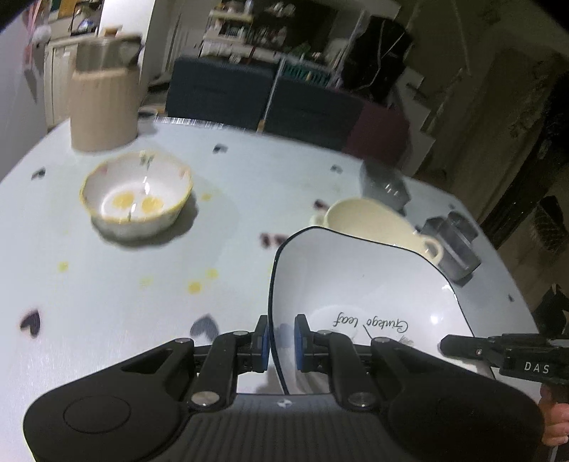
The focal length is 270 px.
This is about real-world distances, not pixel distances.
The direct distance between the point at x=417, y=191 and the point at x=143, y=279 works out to 70 cm.
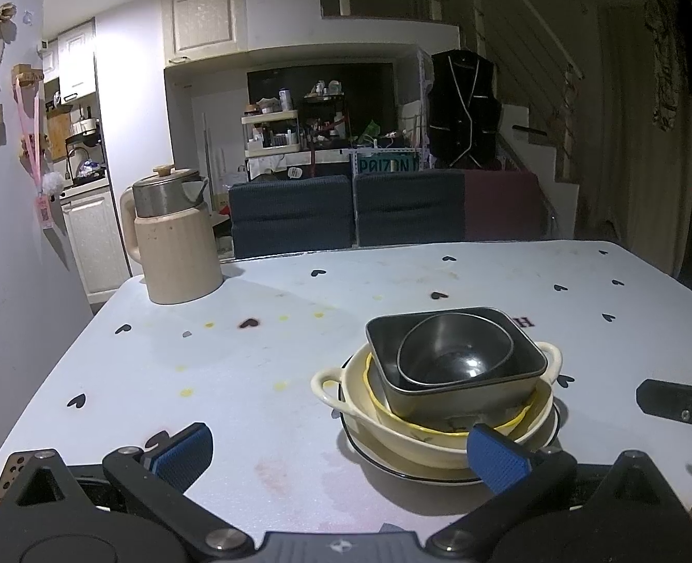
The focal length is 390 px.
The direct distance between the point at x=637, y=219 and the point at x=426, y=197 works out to 246 cm.
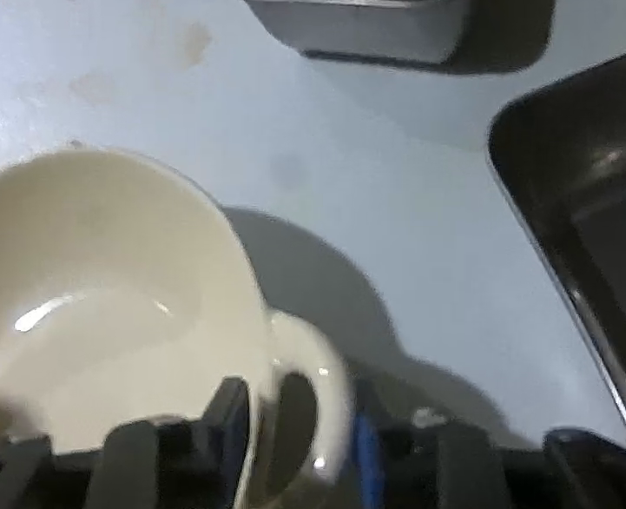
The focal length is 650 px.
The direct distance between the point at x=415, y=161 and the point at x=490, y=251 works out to 5 cm.
